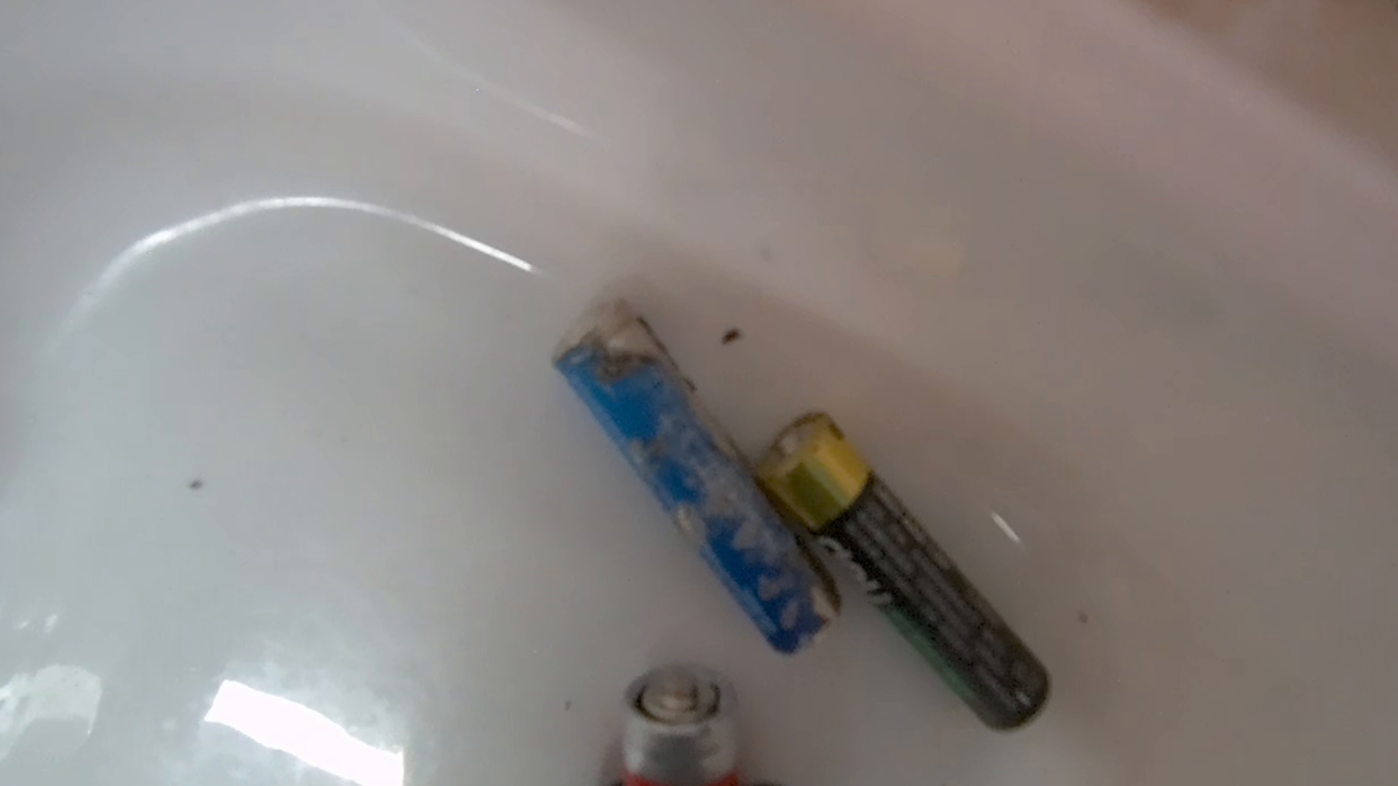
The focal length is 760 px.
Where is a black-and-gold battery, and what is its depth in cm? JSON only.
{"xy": [815, 472], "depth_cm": 8.4}
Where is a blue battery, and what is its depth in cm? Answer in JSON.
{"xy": [612, 359], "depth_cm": 7.8}
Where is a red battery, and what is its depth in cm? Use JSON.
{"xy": [680, 702], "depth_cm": 9.2}
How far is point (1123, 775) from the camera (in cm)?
10.8
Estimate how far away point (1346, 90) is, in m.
0.094
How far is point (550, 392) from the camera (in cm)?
8.7
